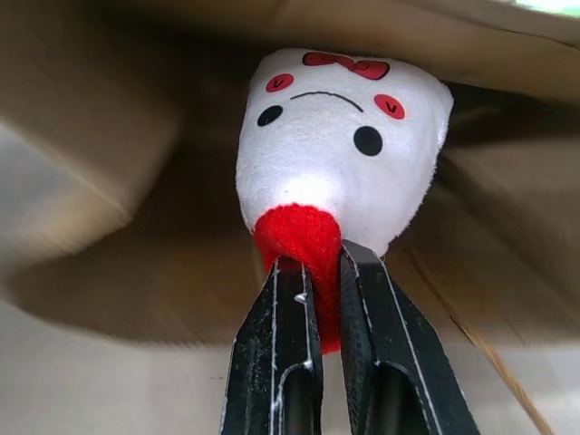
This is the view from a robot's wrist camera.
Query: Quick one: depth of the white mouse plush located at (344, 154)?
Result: 0.100 metres
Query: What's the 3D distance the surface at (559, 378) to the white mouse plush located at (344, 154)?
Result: 0.138 metres
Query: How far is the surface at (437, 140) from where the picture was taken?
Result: 0.127 metres
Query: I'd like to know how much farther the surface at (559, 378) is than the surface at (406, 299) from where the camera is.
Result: 0.076 metres
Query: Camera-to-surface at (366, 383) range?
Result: 0.061 metres
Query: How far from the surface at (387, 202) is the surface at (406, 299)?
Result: 0.041 metres
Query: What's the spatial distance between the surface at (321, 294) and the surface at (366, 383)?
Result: 0.025 metres
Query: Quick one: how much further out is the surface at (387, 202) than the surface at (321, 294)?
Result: 0.023 metres
